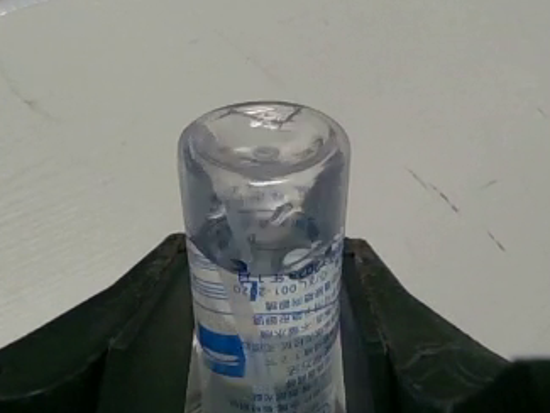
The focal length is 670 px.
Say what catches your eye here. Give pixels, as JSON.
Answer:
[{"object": "clear bottle", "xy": [264, 258]}]

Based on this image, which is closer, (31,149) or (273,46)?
(31,149)

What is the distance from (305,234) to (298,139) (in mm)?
20

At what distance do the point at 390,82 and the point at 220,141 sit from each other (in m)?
0.296

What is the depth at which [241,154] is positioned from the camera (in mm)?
133

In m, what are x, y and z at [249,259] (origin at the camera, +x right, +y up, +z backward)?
(-0.005, -0.010, -0.130)

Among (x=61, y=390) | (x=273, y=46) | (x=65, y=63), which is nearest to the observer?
(x=61, y=390)

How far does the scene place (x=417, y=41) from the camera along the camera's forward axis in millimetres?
434

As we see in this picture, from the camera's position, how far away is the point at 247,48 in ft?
1.330

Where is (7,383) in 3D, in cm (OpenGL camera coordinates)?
(-2.8, -1.8, -7.0)

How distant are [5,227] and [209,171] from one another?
0.741 ft

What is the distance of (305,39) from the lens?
0.417m

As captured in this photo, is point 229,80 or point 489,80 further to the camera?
point 489,80

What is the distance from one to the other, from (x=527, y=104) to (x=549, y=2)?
0.110 meters

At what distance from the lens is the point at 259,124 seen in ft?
0.464

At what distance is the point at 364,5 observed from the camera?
443 millimetres

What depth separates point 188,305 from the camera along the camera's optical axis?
135 millimetres

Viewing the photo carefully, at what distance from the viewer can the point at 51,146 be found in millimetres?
348
